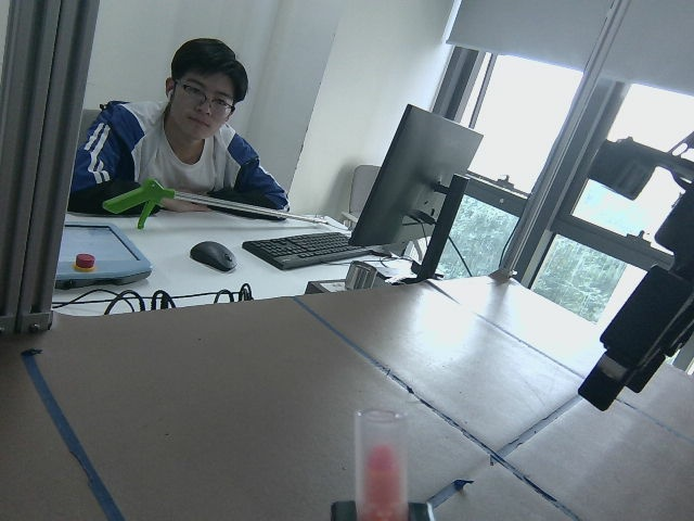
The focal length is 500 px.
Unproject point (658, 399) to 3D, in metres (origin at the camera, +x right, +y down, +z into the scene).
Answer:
(0.574, 0.252, 0.927)

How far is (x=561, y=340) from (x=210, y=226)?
895 mm

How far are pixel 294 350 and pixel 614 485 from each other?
43.1 centimetres

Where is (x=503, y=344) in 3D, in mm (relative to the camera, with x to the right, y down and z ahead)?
(291, 151, 940)

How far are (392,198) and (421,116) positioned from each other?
18.1cm

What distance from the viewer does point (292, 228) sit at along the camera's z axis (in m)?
1.546

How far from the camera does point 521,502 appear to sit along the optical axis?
1.733 feet

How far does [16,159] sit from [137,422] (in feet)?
0.852

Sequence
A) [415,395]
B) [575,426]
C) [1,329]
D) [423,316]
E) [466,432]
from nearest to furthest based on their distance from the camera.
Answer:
1. [1,329]
2. [466,432]
3. [415,395]
4. [575,426]
5. [423,316]

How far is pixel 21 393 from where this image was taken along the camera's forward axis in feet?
1.471

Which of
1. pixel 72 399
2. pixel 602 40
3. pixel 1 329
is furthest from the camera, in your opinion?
pixel 602 40

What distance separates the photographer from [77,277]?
32.47 inches

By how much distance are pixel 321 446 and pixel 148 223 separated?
88.5cm

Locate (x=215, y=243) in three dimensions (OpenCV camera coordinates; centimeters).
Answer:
(-29.9, -4.4, 113.9)

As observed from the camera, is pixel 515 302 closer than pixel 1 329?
No

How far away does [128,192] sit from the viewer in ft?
3.670

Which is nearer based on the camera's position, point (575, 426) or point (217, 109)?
point (575, 426)

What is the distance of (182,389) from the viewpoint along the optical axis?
0.526 m

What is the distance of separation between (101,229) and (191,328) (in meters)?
0.510

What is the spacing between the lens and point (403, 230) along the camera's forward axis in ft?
4.081

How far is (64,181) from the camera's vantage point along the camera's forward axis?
48.4 centimetres

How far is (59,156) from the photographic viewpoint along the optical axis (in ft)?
1.544

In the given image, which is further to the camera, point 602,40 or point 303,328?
point 602,40
